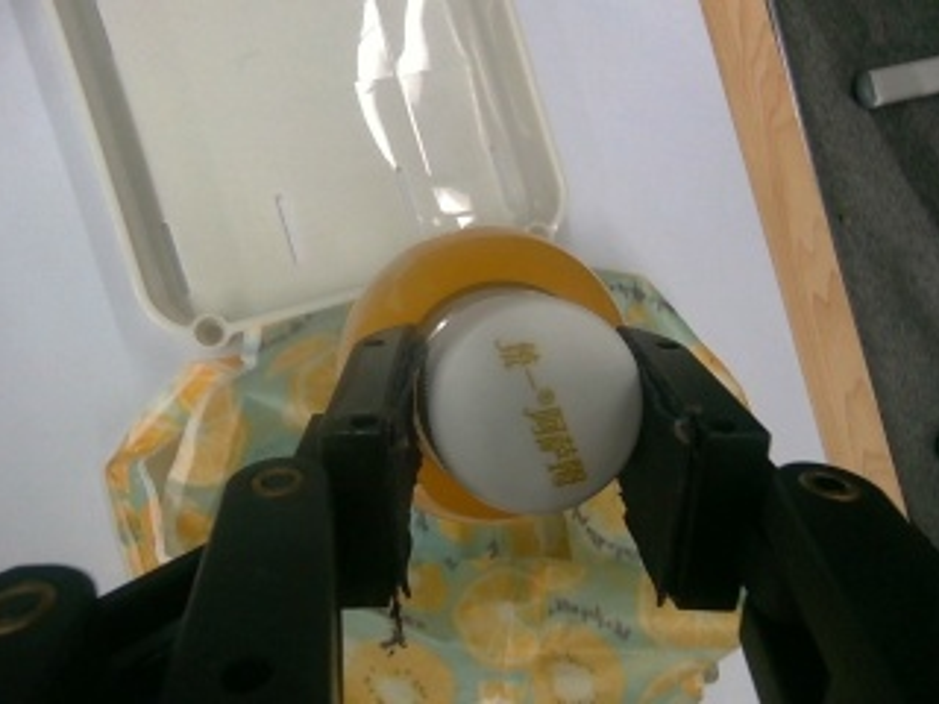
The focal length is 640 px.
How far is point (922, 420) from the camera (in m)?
1.220
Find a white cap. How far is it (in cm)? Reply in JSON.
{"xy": [532, 388], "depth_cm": 9.1}
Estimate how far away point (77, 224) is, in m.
0.292
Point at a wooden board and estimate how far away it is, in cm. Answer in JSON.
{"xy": [752, 74], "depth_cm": 42.4}
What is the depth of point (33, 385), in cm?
28.6
